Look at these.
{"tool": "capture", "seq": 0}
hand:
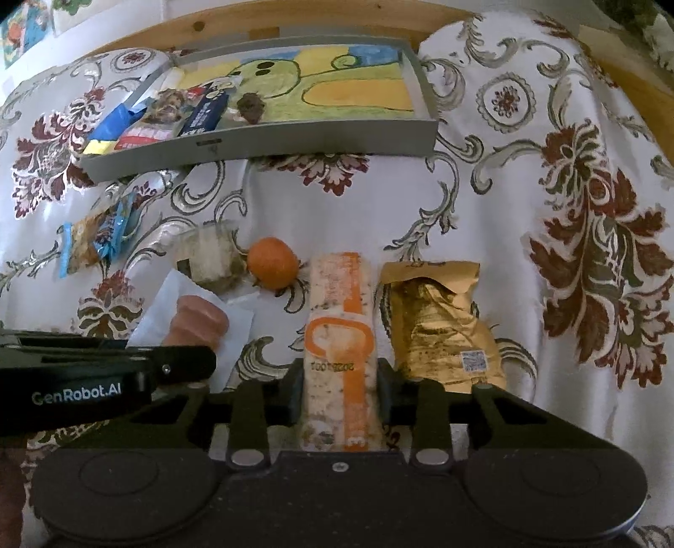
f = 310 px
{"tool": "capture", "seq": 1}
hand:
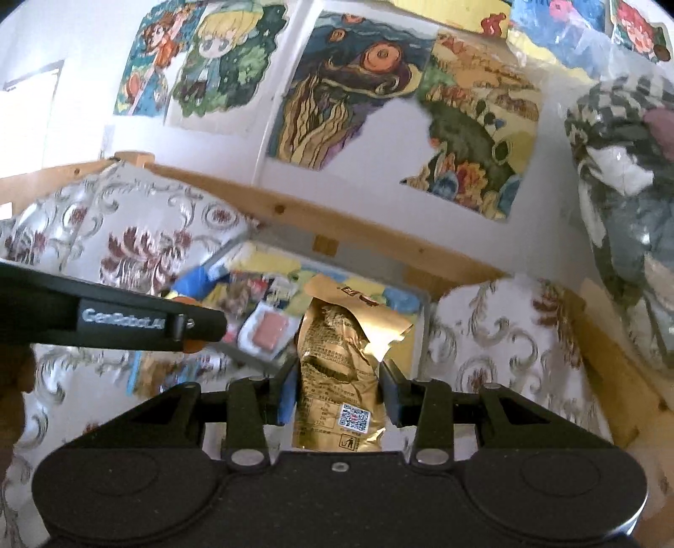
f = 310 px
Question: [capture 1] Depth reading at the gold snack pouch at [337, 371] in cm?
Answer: approximately 13.5 cm

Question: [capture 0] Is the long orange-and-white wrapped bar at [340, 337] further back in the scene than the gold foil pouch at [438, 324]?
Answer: nope

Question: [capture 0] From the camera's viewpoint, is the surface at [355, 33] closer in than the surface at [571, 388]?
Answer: nope

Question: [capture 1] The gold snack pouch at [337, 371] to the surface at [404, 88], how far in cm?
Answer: approximately 61.0 cm

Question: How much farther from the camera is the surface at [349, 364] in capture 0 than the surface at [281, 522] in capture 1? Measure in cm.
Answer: 8.8 cm

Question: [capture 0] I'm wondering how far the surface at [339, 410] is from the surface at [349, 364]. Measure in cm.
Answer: approximately 2.0 cm

